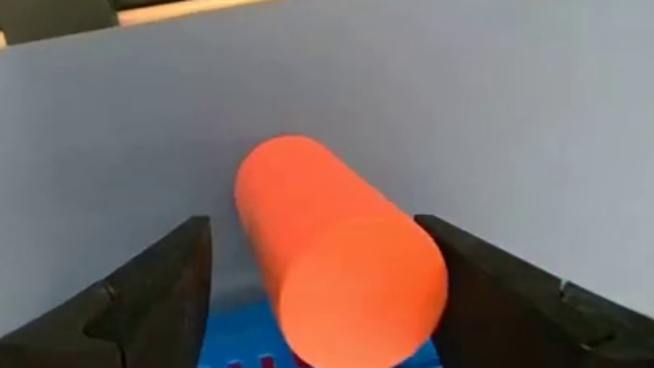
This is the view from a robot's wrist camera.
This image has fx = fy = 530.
How far apart, point to point, are the spot at [333, 183] and the orange-red cylinder block seen at [338, 249]?
(A) 40 mm
(B) 21 mm
(B) 21 mm
Camera-to-orange-red cylinder block seen at [338, 249] range?
(A) 82 mm
(B) 38 mm
(C) 17 mm
(A) 82 mm
how far between the spot at [475, 302] and the spot at [123, 87]
(A) 88 mm
(B) 58 mm
(A) 88 mm
